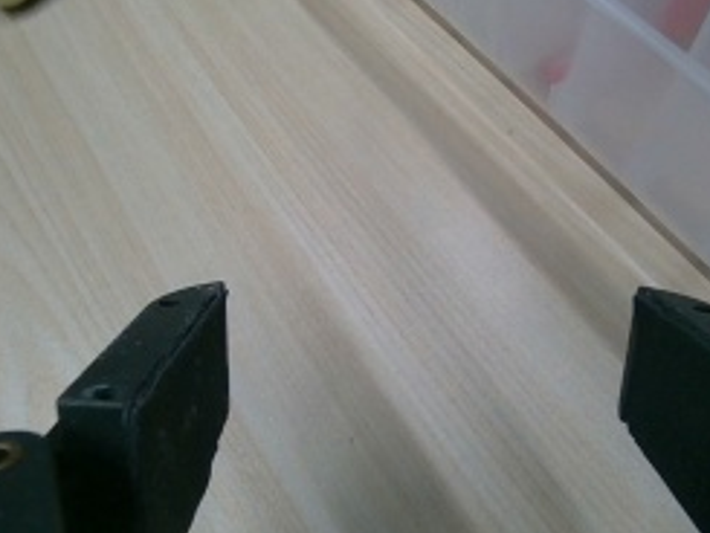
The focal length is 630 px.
A string stretched from the spot at column 436, row 346 to the spot at column 1, row 282 would measure 0.11 m.
The Euclidean distance from the spot at column 511, row 94 to the spot at column 586, row 351 measures 0.08 m.
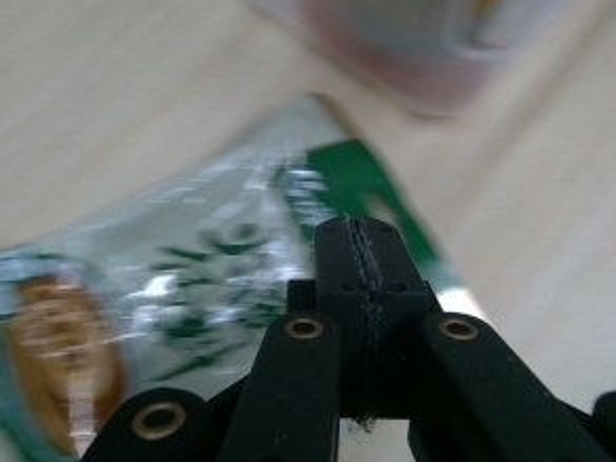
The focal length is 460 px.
A string stretched from the spot at column 249, row 64 to the spot at column 325, row 235 would measure 0.13 m.
The Euclidean distance from the spot at column 222, row 431 to the spot at column 311, row 127 measures 0.15 m.
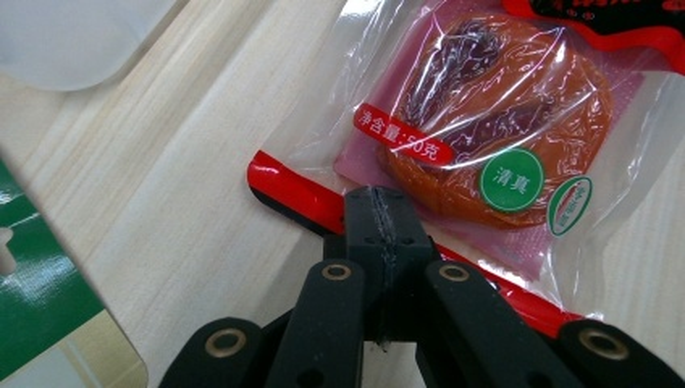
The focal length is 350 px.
A string stretched from the spot at column 357, row 222 to the spot at column 220, row 335 would measure 0.04 m.
The Euclidean distance from the spot at column 320, row 115 to the spot at column 249, row 154 measures 0.03 m.
